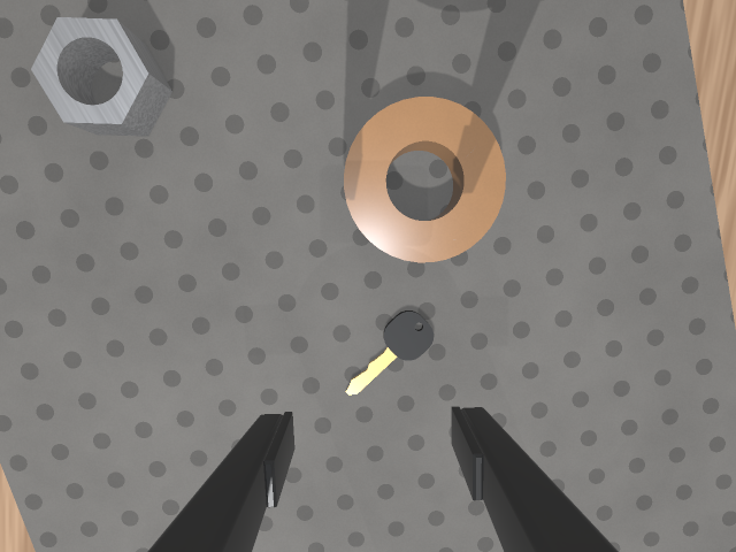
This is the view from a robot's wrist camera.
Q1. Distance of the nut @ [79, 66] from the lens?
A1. Roughly 16cm.

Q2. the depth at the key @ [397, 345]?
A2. Roughly 19cm.

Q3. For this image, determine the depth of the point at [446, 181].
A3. Roughly 18cm.

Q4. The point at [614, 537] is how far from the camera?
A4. Roughly 20cm.

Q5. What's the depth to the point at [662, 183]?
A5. Roughly 18cm.

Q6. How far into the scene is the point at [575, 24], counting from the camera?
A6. Roughly 18cm.

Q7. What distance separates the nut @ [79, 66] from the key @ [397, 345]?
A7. Roughly 18cm.

